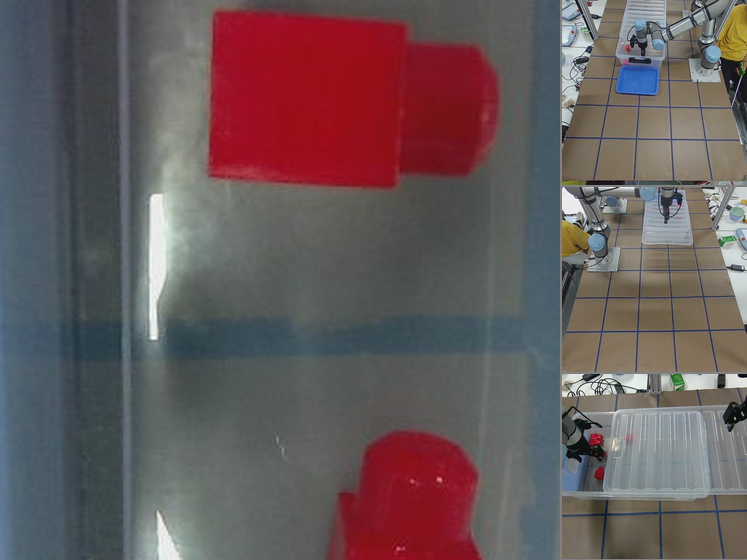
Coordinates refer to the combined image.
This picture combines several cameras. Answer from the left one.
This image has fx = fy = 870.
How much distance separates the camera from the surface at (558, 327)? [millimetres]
216
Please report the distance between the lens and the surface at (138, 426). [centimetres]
21.9
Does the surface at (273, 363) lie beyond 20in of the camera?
No
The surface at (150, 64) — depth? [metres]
0.201
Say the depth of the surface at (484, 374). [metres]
0.218
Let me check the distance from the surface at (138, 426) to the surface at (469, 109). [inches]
4.4
